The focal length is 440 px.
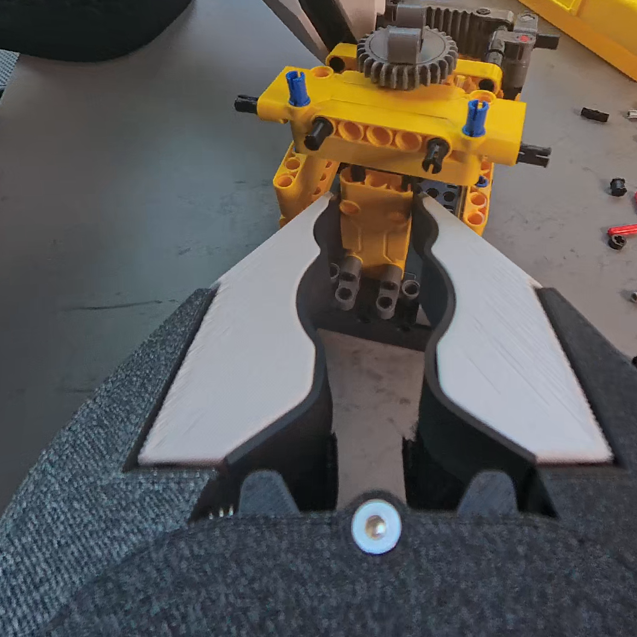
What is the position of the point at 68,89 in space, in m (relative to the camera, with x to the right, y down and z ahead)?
(-0.154, -0.147, 0.281)

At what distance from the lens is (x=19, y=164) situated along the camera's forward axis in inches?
10.10

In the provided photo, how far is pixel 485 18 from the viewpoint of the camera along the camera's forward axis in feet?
0.434

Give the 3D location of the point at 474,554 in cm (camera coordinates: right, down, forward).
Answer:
(1.8, 2.6, 5.3)

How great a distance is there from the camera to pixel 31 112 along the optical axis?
27.4 cm

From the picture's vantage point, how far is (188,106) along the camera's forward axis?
0.267 metres

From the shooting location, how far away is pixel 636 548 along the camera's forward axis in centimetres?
5.4

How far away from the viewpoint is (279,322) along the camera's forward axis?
89mm

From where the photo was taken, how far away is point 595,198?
0.699 ft

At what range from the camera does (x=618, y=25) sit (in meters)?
0.220

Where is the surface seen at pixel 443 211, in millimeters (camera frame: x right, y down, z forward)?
(35, -30, 114)

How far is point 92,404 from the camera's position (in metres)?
0.079

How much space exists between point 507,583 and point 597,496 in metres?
0.019
